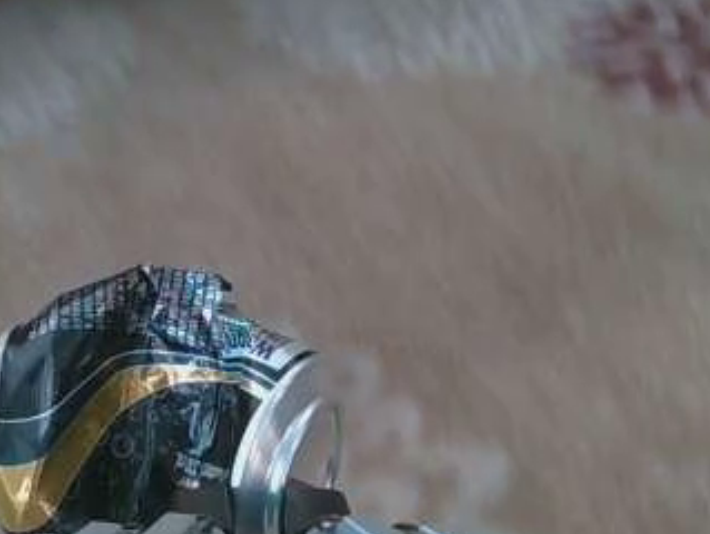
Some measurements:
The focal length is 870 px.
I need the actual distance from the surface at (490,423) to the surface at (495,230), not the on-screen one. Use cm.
17.4 cm
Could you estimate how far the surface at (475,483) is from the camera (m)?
0.465 m
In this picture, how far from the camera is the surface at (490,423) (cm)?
49.5 cm
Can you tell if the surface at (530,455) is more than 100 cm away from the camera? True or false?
False
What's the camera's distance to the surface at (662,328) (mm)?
546 mm
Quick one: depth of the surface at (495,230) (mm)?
626 mm
